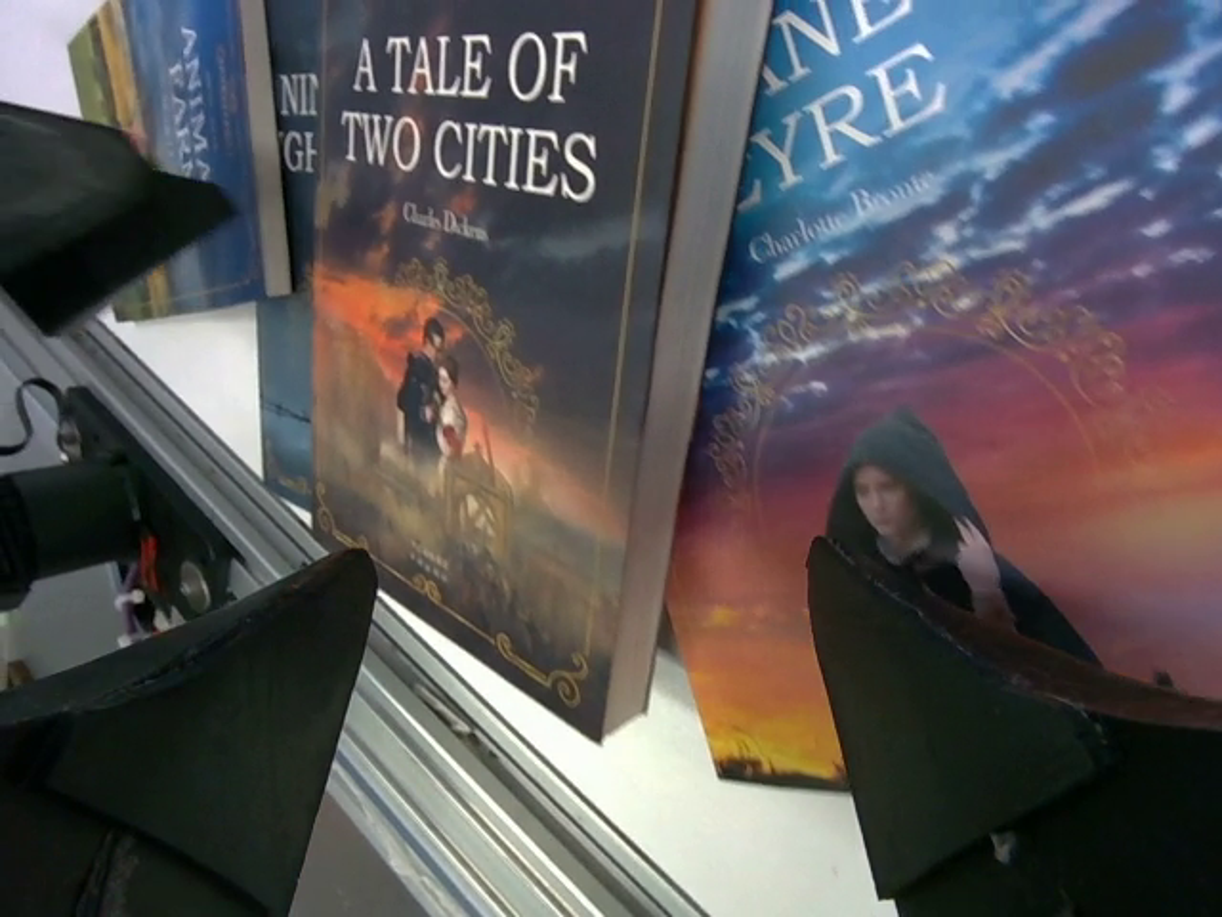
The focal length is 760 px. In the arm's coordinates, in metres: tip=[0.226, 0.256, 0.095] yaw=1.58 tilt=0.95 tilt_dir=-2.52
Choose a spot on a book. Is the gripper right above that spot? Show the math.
Book: pixel (176, 75)
Going straight down, the gripper lands at: (707, 522)
Error right in the picture ≈ -0.246 m
Error up in the picture ≈ 0.156 m
Picture right, in the arm's axes = (cos(yaw), sin(yaw)) = (cos(1.58), sin(1.58)) = (-0.009, 1.000)
Picture up, in the arm's axes = (-sin(yaw), cos(yaw)) = (-1.000, -0.009)
Move = error right × picture right + error up × picture up = -0.246 × (-0.009, 1.000) + 0.156 × (-1.000, -0.009) = (-0.154, -0.247) m
Target = tip + move = (0.226, 0.256) + (-0.154, -0.247) = (0.072, 0.009) m
Length of the move = √((-0.154)² + (-0.247)²) = 0.291 m
Lined up (within 0.02 m)? 0.291 ≥ 0.02, so no
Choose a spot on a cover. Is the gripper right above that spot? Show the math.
Cover: pixel (503, 138)
Going straight down, the gripper lands at: (707, 522)
Error right in the picture ≈ -0.037 m
Error up in the picture ≈ 0.089 m
Picture right, in the arm's axes = (cos(yaw), sin(yaw)) = (cos(1.58), sin(1.58)) = (-0.009, 1.000)
Picture up, in the arm's axes = (-sin(yaw), cos(yaw)) = (-1.000, -0.009)
Move = error right × picture right + error up × picture up = -0.037 × (-0.009, 1.000) + 0.089 × (-1.000, -0.009) = (-0.089, -0.038) m
Target = tip + move = (0.226, 0.256) + (-0.089, -0.038) = (0.137, 0.218) m
Length of the move = √((-0.089)² + (-0.038)²) = 0.097 m
Lined up (within 0.02 m)? 0.097 ≥ 0.02, so no
